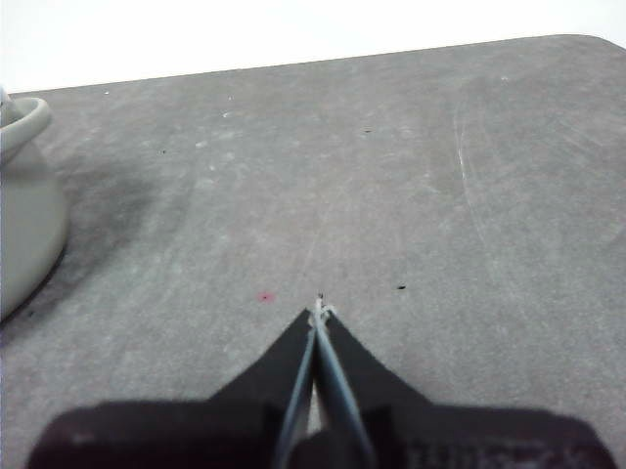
depth to point 326,317 (inches): 4.8
point 579,62 to point 352,281 dist (inches): 19.6
point 579,62-point 352,281 closer to camera: point 352,281
closer to viewer point 405,75 vs point 346,358: point 346,358
point 273,162 / point 346,358 distance (inches): 14.4
point 273,162-point 107,277 closer to camera: point 107,277
